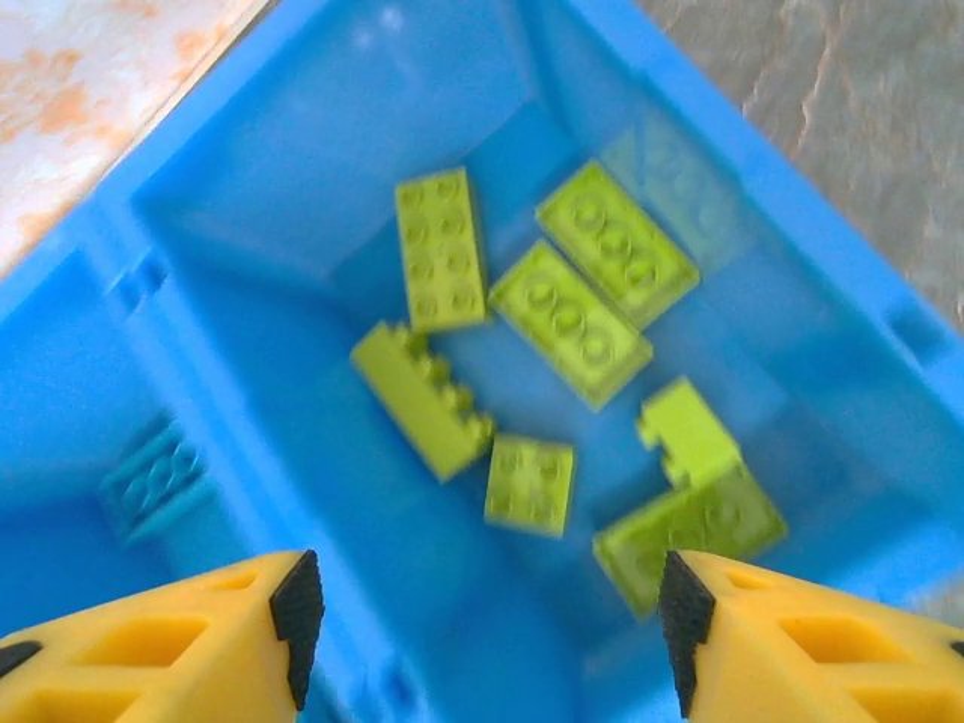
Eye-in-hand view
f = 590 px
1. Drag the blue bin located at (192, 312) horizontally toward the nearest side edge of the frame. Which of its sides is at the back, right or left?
Right
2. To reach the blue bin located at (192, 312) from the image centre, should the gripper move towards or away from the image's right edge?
Away from
